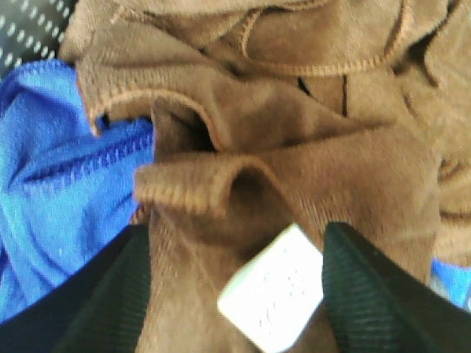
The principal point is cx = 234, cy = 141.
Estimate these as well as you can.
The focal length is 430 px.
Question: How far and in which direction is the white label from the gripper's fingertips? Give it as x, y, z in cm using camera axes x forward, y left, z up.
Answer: [2.1, -1.2, -2.0]

